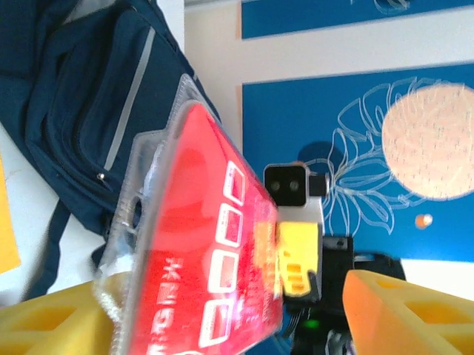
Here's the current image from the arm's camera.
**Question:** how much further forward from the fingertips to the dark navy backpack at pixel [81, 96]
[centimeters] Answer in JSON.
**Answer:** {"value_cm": 27.2}

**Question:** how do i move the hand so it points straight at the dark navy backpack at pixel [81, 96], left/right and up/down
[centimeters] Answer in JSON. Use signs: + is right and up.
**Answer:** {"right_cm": -18.4, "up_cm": 1.1}

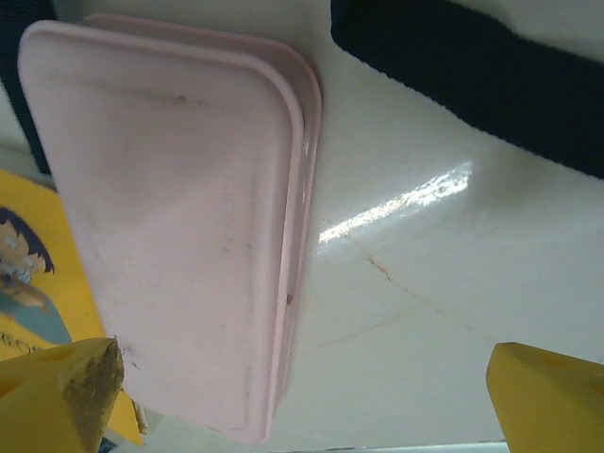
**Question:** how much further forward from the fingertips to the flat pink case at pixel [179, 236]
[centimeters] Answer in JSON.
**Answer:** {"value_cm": 4.3}

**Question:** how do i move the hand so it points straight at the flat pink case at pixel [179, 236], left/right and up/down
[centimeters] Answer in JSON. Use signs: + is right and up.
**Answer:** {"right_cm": -4.3, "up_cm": 1.2}

